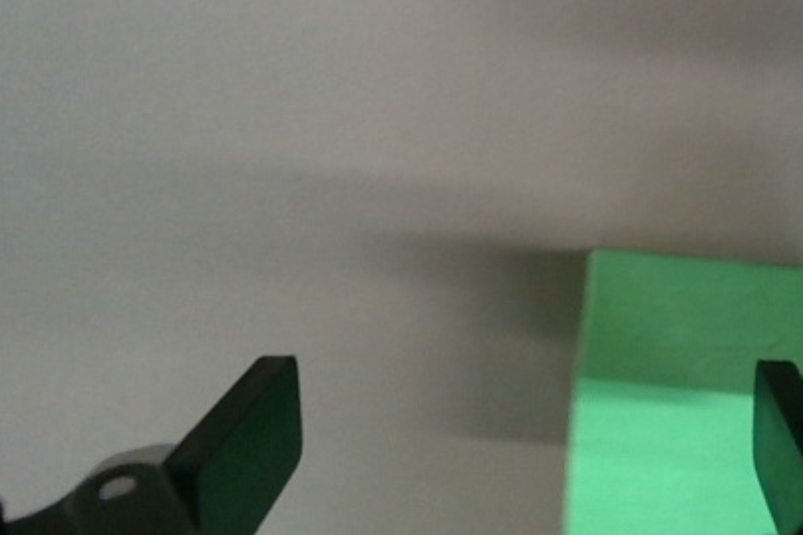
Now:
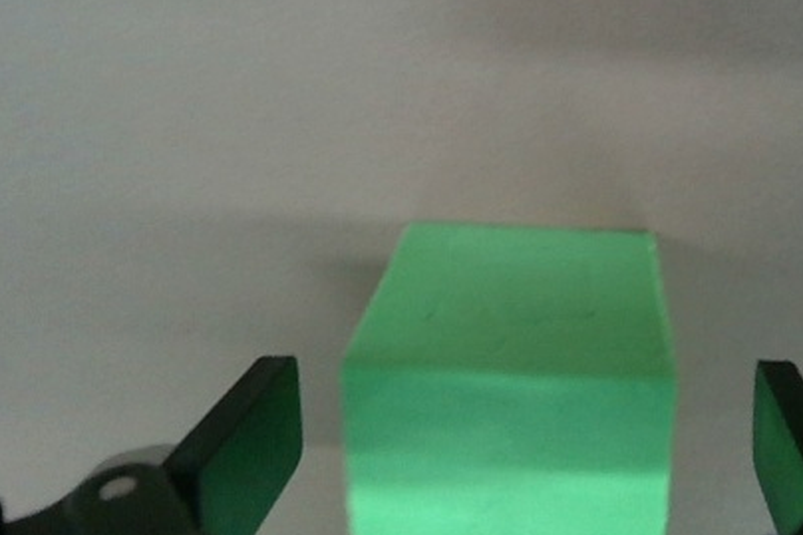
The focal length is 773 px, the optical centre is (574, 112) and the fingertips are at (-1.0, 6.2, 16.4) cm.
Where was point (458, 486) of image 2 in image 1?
[663, 486]
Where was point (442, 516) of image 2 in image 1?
[646, 511]
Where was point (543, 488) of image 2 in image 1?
[736, 491]
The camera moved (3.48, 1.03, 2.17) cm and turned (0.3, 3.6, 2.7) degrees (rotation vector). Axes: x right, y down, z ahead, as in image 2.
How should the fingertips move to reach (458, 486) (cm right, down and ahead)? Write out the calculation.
In image 1: (663, 486)
Lens distortion: small
Without the rotation = (663, 486) rotated by (-0.3, -3.6, -2.7) degrees = (632, 485)
Disparity in x = 632 - 458 = 174 px
Pixels from centre = 632 - 574 = 58 px
Depth = (focal length * move right - pixels from centre * move ahead) / disparity = (773 * 3.48 - 58 * 2.17) / 174 = (2690.04 - 125.86) / 174 = 2564.18 / 174 = 14.7 cm
Right of the camera = (x - centre x) * depth / focal length = (458 - 574) * 14.7 / 773 = -2.2 cm
Down from the camera = (y - centre y) * depth / focal length = (486 - 112) * 14.7 / 773 = 7.1 cm
From the fingertips = (right, down, depth) - fingertips = (-2.2, 7.1, 14.7) - (-1.0, 6.2, 16.4) = (-1.2, 0.9, -1.7) cm
If I closed now, would that point be between the fingertips? yes
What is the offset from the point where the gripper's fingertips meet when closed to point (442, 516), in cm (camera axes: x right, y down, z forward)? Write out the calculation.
In image 1: (646, 511)
Lens distortion: small
Without the rotation = (646, 511) rotated by (-0.3, -3.6, -2.7) degrees = (616, 512)
Disparity in x = 616 - 442 = 174 px
Pixels from centre = 616 - 574 = 42 px
Depth = (focal length * move right - pixels from centre * move ahead) / disparity = (773 * 3.48 - 42 * 2.17) / 174 = (2690.04 - 91.14) / 174 = 2598.9 / 174 = 14.9 cm
Right of the camera = (x - centre x) * depth / focal length = (442 - 574) * 14.9 / 773 = -2.5 cm
Down from the camera = (y - centre y) * depth / focal length = (516 - 112) * 14.9 / 773 = 7.8 cm
From the fingertips = (right, down, depth) - fingertips = (-2.5, 7.8, 14.9) - (-1.0, 6.2, 16.4) = (-1.5, 1.6, -1.5) cm
If I closed now, would that point be between the fingertips? maybe
